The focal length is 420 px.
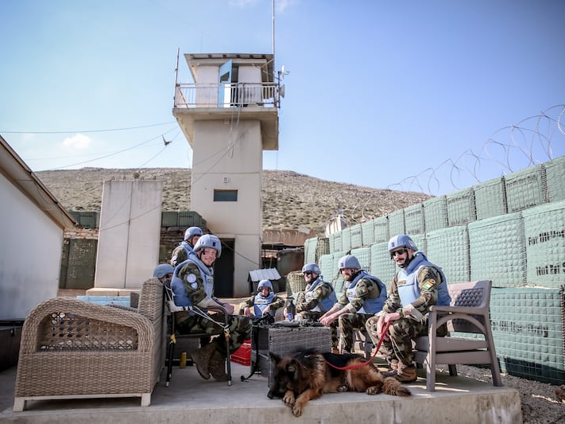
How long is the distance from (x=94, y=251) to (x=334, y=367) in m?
15.9

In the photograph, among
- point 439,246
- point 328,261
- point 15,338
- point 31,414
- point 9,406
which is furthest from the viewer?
point 328,261

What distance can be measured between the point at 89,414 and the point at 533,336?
179 inches

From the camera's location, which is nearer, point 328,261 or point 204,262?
point 204,262

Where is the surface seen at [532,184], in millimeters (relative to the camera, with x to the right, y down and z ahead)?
(3319, -359, 5582)

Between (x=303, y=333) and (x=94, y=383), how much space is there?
73.8 inches

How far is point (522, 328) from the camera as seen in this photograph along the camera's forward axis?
487 centimetres

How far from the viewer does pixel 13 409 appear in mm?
3224

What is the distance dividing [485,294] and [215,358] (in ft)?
9.30

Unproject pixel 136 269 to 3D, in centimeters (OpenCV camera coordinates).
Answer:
(-479, 188, 1404)

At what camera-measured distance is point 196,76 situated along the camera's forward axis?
1882cm

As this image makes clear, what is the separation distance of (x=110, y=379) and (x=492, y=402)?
322cm

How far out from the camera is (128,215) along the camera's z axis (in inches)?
567

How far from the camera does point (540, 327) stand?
15.3 ft

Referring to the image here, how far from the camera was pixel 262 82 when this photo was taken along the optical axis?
18742 mm

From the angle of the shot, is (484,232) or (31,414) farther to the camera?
(484,232)

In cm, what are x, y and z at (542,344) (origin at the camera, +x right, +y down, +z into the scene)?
(288, 147, 465)

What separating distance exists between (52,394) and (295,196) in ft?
162

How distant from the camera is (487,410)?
3.68 metres

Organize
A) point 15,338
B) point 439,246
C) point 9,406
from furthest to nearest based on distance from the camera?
point 439,246 → point 15,338 → point 9,406

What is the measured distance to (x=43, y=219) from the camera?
342 inches

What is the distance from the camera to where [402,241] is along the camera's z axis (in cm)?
453

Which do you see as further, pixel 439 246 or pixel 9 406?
pixel 439 246
